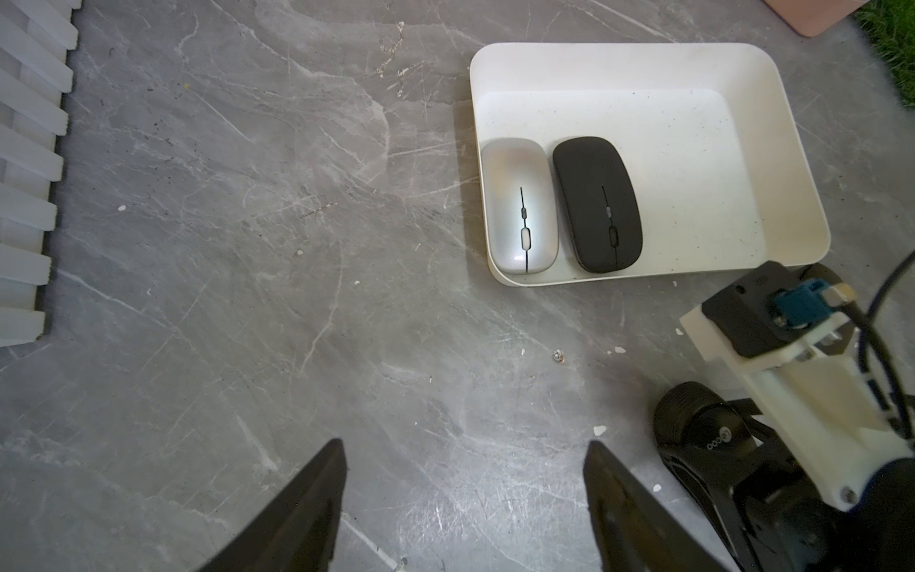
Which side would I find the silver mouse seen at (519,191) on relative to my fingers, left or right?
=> right
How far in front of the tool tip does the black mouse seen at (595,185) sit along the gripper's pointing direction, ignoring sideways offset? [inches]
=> 7.9
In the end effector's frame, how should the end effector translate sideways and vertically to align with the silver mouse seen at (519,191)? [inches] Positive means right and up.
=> (1.9, 1.3)
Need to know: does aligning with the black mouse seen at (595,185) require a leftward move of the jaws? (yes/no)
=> no
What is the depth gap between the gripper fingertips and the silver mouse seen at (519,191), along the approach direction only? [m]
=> 0.189
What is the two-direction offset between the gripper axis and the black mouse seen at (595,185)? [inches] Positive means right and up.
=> (4.4, 1.4)
